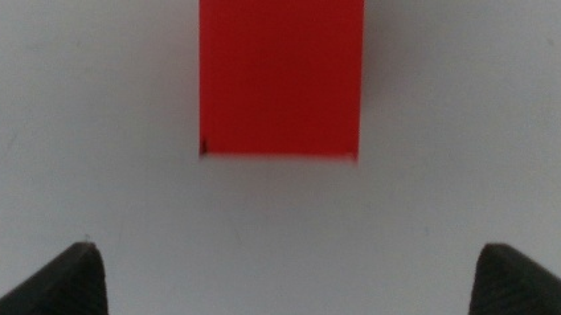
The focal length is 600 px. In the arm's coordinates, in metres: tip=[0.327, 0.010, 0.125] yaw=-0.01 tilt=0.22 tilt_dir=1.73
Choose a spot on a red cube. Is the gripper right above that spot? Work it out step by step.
Red cube: at (279, 33)
Where the gripper would land: (284, 169)
Offset right in the picture ≈ -0.003 m
Offset up in the picture ≈ 0.052 m
Picture right, in the arm's axes = (cos(yaw), sin(yaw)) = (cos(-0.01), sin(-0.01)) = (1.000, -0.010)
Picture up, in the arm's axes = (-sin(yaw), cos(yaw)) = (0.010, 1.000)
Move = offset right × picture right + offset up × picture up = -0.003 × (1.000, -0.010) + 0.052 × (0.010, 1.000) = (-0.002, 0.052) m
Goal = tip + move = (0.327, 0.010) + (-0.002, 0.052) = (0.325, 0.062) m
Length of the move = √((-0.002)² + 0.052²) = 0.052 m
Lined up (within 0.02 m)? 0.052 ≥ 0.02, so no
